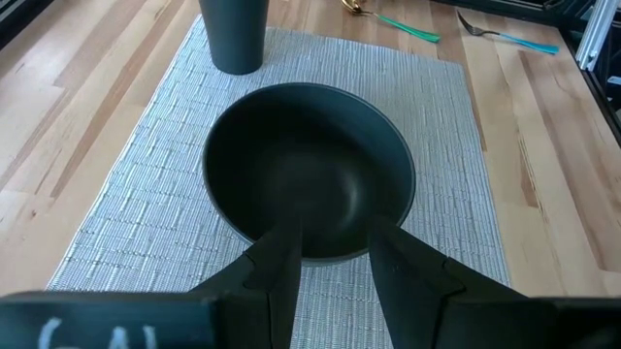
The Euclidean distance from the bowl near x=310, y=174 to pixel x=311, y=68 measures one hundred sixty-eight millimetres.
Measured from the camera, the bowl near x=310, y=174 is two hundred ninety-two millimetres away.
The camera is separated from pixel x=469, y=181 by three hundred thirty-five millimetres.
